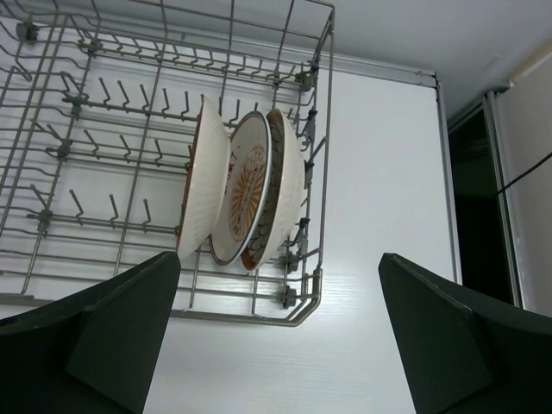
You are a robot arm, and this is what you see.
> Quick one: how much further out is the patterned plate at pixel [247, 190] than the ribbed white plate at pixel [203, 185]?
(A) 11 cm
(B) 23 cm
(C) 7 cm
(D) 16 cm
C
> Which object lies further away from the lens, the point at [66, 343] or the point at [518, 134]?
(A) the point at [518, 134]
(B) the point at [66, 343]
A
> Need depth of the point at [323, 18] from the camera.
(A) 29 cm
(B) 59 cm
B
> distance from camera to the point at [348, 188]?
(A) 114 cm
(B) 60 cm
B
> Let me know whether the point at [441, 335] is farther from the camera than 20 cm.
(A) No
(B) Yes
A
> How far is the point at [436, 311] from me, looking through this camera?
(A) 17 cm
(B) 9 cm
B
